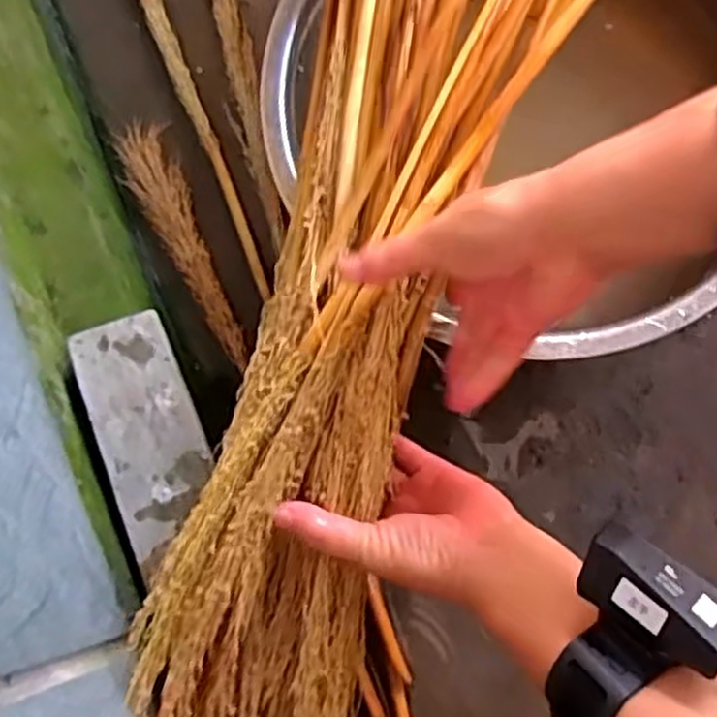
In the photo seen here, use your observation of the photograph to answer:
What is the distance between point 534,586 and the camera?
374mm

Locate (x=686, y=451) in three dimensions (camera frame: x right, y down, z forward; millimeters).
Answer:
(257, 72, 563)

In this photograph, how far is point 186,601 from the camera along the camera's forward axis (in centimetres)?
43.6

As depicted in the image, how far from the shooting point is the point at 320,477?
0.434 m

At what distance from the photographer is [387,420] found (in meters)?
0.444

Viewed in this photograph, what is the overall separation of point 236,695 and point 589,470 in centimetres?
28.7

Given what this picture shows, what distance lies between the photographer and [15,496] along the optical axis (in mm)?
425

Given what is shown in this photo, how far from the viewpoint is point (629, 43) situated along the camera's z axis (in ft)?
1.875

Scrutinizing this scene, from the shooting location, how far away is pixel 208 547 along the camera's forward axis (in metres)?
0.430

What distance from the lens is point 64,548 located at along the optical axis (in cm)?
44.8

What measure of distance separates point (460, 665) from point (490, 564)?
24.1cm

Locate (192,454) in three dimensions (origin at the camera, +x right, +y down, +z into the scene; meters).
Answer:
(-0.098, 0.061, 0.524)

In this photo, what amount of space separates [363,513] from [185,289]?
0.951 feet

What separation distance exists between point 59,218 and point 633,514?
478mm

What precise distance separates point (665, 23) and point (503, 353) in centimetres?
35.2

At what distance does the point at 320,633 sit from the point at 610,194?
0.278 meters

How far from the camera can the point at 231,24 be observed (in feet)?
2.277

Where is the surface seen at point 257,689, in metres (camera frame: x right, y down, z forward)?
(-0.049, 0.182, 0.452)
